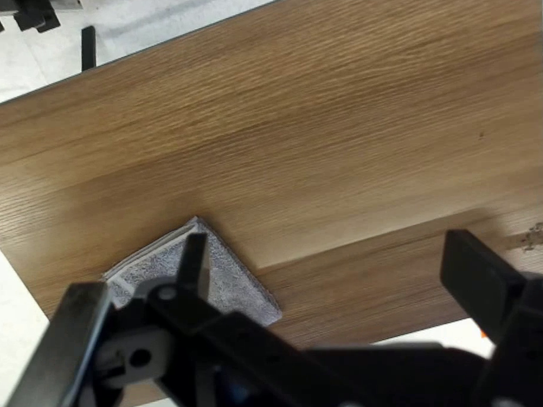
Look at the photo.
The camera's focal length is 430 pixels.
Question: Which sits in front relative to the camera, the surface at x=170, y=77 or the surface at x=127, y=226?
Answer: The surface at x=170, y=77.

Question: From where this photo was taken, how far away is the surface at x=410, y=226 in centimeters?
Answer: ~51.2 cm.

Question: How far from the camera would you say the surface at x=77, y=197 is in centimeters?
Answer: ~48.1 cm.

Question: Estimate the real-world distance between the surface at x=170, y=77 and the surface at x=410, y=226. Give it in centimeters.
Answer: ~31.5 cm.

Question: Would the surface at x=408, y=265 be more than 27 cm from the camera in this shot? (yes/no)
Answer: Yes.

